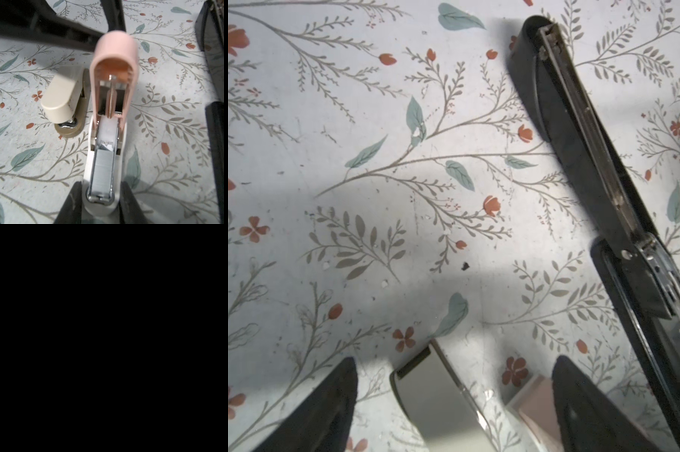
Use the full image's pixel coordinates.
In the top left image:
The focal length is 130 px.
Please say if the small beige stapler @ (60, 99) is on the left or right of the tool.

left

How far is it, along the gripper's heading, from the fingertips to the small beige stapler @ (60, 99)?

1.1 inches

